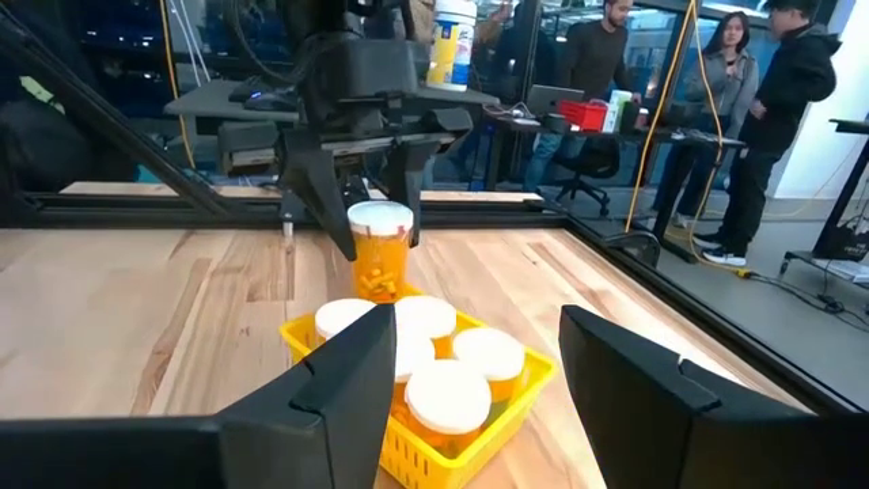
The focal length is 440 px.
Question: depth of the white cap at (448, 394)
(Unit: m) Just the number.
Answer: 0.237

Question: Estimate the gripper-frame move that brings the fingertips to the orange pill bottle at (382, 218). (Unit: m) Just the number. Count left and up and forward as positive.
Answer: [+0.053, -0.035, +0.197]

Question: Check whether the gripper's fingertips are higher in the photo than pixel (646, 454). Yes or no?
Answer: yes

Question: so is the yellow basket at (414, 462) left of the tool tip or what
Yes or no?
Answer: yes

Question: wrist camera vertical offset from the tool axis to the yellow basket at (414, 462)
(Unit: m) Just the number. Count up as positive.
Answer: -0.133

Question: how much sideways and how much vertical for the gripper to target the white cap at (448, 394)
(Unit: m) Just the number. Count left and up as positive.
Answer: [+0.008, -0.103]

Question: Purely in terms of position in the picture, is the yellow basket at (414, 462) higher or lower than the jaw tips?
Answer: lower

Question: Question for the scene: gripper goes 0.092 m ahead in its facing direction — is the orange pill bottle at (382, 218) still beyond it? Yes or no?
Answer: yes

